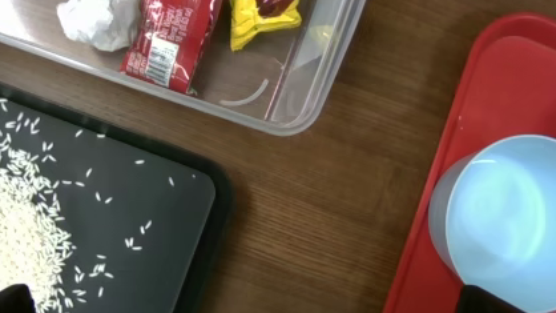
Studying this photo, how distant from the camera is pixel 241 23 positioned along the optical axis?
289 millimetres

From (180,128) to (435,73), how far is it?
0.649 ft

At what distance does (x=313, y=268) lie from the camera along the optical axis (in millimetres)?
320

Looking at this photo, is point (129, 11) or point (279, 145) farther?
point (279, 145)

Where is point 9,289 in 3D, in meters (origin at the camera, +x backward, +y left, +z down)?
(-0.084, 0.055, 0.027)

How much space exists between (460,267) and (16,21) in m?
0.365

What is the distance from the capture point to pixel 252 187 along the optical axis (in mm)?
313

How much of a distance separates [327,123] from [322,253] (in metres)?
0.096

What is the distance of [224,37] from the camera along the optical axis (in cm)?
30.9

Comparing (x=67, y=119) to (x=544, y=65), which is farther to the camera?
(x=544, y=65)

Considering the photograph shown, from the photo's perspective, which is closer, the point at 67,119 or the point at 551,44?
the point at 67,119

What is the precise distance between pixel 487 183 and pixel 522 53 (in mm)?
106

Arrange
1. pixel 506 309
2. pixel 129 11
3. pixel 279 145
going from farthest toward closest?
pixel 279 145, pixel 129 11, pixel 506 309

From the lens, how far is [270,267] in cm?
31.5

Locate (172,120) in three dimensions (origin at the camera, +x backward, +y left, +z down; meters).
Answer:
(-0.304, 0.076, -0.026)

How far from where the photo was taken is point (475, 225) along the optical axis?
337mm

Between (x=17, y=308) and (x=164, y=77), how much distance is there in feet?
0.684

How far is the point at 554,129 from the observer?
352 mm

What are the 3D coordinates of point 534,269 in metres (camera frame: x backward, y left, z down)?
(-0.331, -0.189, 0.084)

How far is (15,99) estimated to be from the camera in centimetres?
27.8

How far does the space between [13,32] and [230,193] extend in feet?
0.614

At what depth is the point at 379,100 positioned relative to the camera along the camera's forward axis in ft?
1.084

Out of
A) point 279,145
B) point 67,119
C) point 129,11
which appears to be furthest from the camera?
point 279,145
